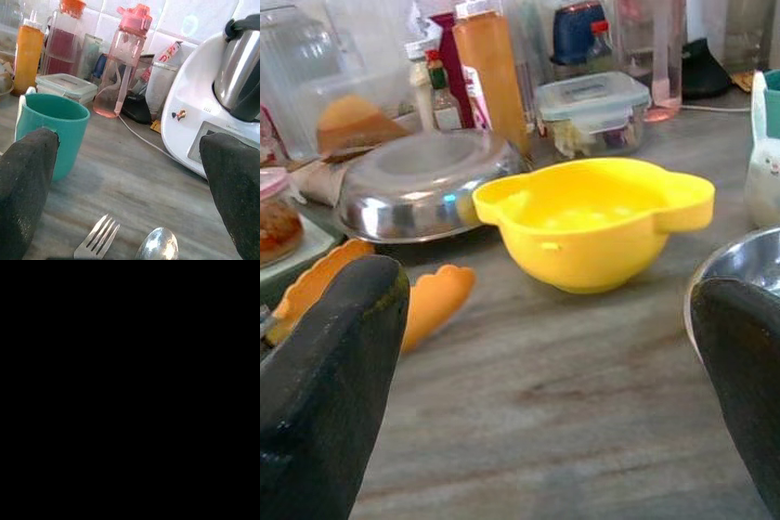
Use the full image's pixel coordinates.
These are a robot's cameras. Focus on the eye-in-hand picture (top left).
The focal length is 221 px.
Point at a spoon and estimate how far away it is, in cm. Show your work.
Position in the image: (157, 245)
Endpoints: (142, 243), (177, 243)
Span in the image = 177 - 142 = 35 px
True span ≈ 3.4 cm
Distance from the camera = focal length · true span / span in the image = 221 · 3.4 / 35 = 21.5 cm
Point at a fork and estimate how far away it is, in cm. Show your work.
Position in the image: (99, 238)
Endpoints: (88, 234), (108, 250)
Span in the image = √((108 - 88)² + (250 - 234)²) = 26 px
True span ≈ 2.4 cm
Distance from the camera = focal length · true span / span in the image = 221 · 2.4 / 26 = 20.4 cm
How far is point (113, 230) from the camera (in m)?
0.236
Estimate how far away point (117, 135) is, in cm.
48.1
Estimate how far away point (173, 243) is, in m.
0.212
